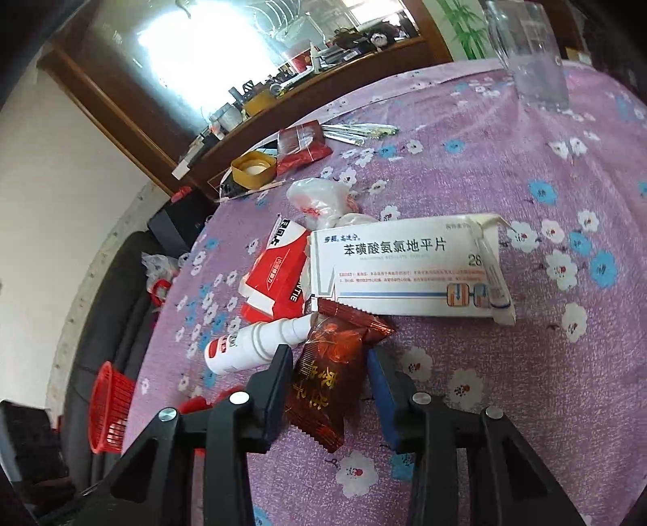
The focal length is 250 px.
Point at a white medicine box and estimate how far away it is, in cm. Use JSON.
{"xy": [409, 267], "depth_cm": 12.1}
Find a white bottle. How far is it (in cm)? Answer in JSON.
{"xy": [259, 344], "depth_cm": 15.5}
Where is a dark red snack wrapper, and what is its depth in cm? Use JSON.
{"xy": [328, 364], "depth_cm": 11.0}
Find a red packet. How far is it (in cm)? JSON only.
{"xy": [301, 144], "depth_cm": 34.1}
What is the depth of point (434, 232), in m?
0.112
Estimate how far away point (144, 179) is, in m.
1.210
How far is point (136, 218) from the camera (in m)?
1.197
